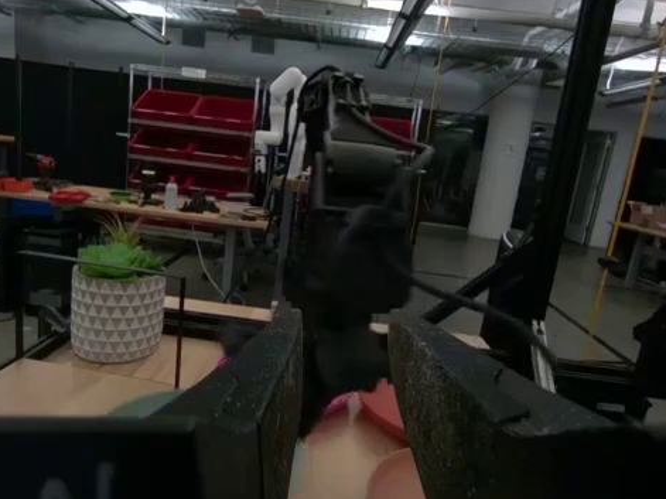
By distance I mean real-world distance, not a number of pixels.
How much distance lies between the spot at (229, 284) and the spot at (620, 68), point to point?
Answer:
approximately 13.9 feet
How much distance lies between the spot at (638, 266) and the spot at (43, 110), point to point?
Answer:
approximately 18.4 feet
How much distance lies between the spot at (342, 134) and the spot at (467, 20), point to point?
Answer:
approximately 15.3 feet
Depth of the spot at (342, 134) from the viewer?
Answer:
approximately 1.4 feet
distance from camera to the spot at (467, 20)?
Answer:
approximately 14.4 feet
